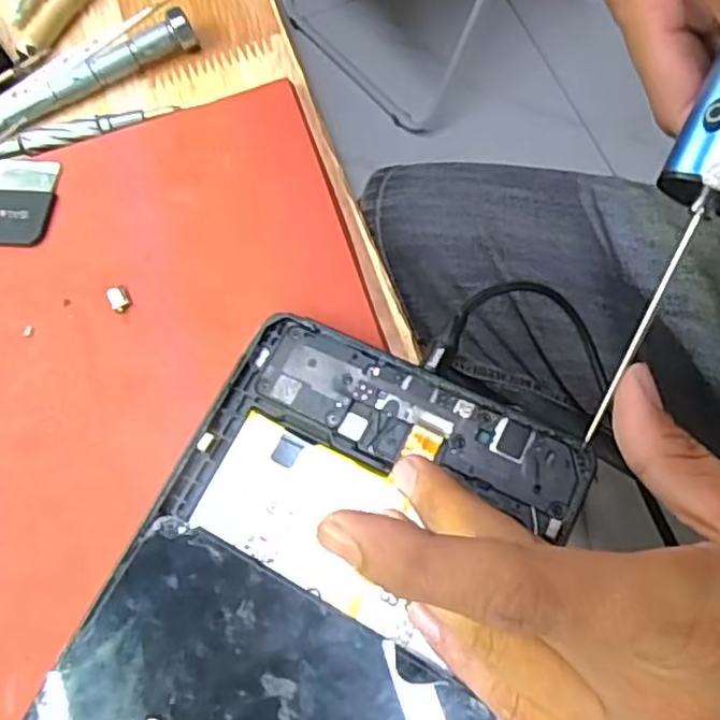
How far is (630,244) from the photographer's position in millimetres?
435

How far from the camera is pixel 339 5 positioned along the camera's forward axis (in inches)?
48.84

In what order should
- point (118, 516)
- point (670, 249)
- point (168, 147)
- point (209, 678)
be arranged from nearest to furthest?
point (209, 678)
point (118, 516)
point (168, 147)
point (670, 249)

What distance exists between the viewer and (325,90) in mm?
1161

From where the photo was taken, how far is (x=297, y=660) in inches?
8.03

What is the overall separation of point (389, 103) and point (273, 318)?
0.980 meters

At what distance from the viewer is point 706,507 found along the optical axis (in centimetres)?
18.7

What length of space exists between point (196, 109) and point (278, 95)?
0.037m

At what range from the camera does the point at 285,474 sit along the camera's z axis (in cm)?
23.3

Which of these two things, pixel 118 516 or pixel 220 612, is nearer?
pixel 220 612

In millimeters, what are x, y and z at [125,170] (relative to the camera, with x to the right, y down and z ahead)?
(-99, -80, 293)

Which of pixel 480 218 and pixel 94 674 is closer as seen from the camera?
pixel 94 674

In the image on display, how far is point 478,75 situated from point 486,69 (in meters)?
0.015

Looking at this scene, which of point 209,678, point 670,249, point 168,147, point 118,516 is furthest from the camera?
point 670,249

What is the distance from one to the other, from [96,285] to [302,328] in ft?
0.287

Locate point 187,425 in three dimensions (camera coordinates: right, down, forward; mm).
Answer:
(-61, 23, 247)

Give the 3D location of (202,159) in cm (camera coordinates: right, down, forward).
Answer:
(-6.6, -8.4, 29.1)

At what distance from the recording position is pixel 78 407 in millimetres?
254

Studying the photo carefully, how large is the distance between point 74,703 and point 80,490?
6.9 cm

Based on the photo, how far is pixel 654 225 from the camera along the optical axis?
1.423 ft

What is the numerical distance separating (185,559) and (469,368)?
0.998 feet

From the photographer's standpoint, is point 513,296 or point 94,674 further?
point 513,296

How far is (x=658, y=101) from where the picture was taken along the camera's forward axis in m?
0.223
